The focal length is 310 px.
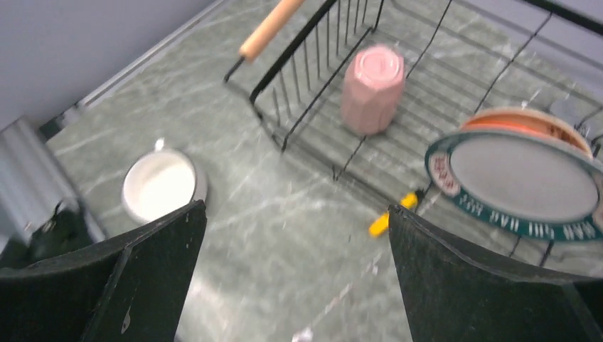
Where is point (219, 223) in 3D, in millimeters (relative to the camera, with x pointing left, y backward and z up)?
(130, -458, -80)

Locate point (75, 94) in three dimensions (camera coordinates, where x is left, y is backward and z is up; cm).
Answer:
(42.1, -55.4, 13.6)

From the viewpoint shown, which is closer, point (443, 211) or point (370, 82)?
point (370, 82)

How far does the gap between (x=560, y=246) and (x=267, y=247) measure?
0.410 meters

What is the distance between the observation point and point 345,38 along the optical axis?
21.29 inches

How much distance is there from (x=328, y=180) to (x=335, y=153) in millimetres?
44

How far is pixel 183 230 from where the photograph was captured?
4.84 inches

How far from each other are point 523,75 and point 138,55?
68.6 cm

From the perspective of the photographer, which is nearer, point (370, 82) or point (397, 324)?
point (370, 82)

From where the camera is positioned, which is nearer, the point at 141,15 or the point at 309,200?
the point at 309,200

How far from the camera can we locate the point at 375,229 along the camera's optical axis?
1.415 feet

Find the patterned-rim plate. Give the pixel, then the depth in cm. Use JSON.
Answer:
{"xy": [523, 179], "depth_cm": 34.8}

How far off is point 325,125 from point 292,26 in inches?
8.01

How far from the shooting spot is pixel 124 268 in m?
0.085

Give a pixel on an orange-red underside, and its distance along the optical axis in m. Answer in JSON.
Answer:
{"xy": [527, 117], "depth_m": 0.330}

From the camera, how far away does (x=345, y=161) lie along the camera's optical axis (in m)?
0.475

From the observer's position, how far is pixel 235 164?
1.587 feet

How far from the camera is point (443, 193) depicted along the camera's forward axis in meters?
0.449

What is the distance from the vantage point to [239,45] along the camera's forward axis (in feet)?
1.800
